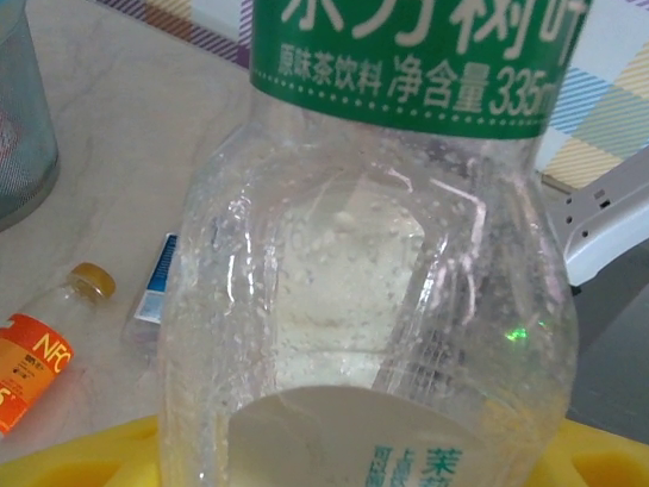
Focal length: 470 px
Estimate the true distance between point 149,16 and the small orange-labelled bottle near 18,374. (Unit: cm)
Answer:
66.7 centimetres.
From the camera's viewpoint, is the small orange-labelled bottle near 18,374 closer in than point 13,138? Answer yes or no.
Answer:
Yes.
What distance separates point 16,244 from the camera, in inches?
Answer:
18.4 inches.
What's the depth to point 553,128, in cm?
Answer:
66.3 centimetres.
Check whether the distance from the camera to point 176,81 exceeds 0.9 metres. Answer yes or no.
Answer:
No.
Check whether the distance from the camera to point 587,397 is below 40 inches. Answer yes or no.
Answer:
Yes.
